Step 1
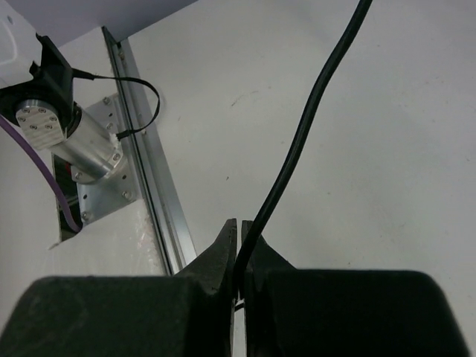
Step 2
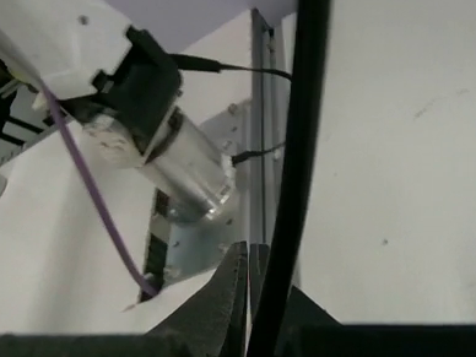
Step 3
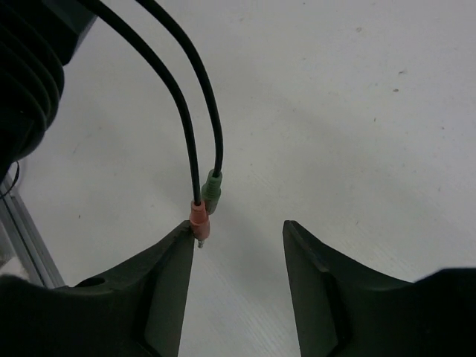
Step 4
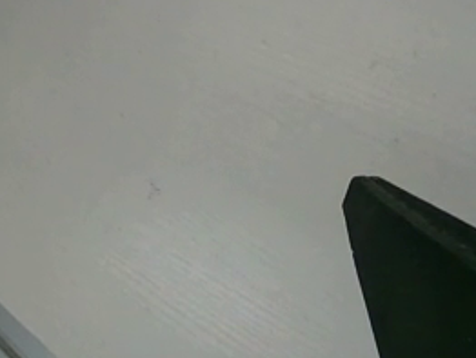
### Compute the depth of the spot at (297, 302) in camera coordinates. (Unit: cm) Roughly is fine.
36 centimetres

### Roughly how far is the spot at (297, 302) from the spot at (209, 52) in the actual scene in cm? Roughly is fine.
15 centimetres

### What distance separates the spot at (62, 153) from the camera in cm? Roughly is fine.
45 centimetres

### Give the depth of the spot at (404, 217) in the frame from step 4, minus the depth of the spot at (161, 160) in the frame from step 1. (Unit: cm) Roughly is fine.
-27 centimetres

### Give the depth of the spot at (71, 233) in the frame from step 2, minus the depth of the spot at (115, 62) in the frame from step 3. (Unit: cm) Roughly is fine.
8 centimetres

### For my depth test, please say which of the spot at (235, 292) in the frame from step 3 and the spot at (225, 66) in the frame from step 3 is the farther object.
the spot at (225, 66) in the frame from step 3

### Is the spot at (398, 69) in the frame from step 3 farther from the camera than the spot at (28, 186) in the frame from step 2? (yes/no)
no

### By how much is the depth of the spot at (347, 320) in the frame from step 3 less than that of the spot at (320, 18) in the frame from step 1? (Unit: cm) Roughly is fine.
37 centimetres

